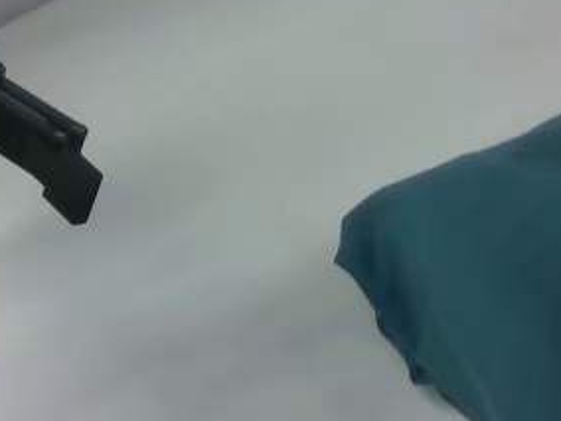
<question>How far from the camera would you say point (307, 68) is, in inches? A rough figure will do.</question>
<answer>24 in</answer>
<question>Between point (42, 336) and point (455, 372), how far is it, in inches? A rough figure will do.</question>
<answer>7 in</answer>
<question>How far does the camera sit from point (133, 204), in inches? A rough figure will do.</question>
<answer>22 in</answer>
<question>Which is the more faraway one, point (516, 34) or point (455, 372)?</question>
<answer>point (516, 34)</answer>
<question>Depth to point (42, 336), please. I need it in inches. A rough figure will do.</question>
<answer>20 in</answer>
